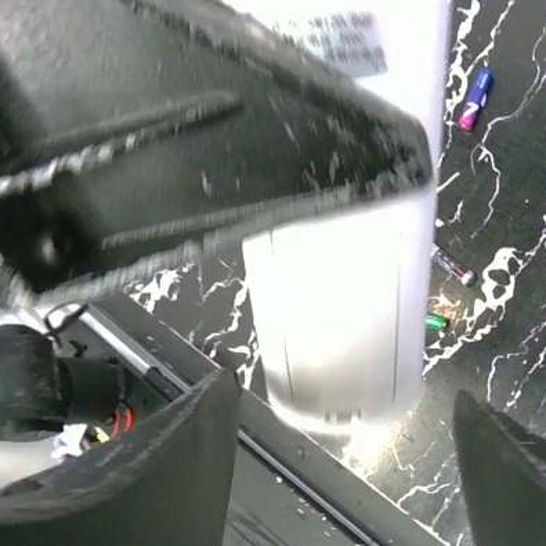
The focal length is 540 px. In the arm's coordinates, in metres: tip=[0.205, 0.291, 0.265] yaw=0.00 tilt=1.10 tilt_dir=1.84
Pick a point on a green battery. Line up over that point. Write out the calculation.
Green battery: at (437, 324)
Spot straight below the gripper: (343, 408)
Gap right in the image ≈ -0.050 m (as if seen from straight overhead; perspective puts the point's pixel right of the landing spot)
Gap up in the image ≈ 0.066 m
Image right, in the arm's axes = (cos(yaw), sin(yaw)) = (cos(0.00), sin(0.00)) = (1.000, 0.000)
Image up, in the arm's axes = (-sin(yaw), cos(yaw)) = (0.000, 1.000)
Move = gap right × image right + gap up × image up = -0.050 × (1.000, 0.000) + 0.066 × (0.000, 1.000) = (-0.050, 0.066) m
Target = tip + move = (0.205, 0.291) + (-0.050, 0.066) = (0.155, 0.357) m
Distance to move = √((-0.050)² + 0.066²) = 0.083 m
Already lined up (within 0.02 m)? 0.083 ≥ 0.02, so no
